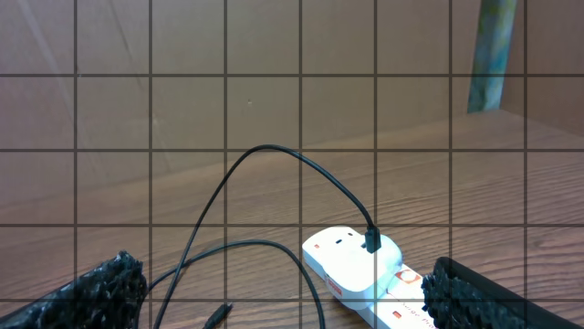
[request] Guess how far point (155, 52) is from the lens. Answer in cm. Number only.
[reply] 53.8
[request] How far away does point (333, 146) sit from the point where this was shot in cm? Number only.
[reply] 61.3
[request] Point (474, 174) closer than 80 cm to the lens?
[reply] Yep
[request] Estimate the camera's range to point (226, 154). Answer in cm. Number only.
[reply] 63.1
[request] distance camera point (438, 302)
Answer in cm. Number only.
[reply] 9.0
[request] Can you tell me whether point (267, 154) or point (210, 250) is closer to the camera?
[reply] point (210, 250)
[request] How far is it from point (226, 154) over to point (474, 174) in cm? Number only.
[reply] 45.4
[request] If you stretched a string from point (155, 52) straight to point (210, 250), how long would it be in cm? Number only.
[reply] 38.0
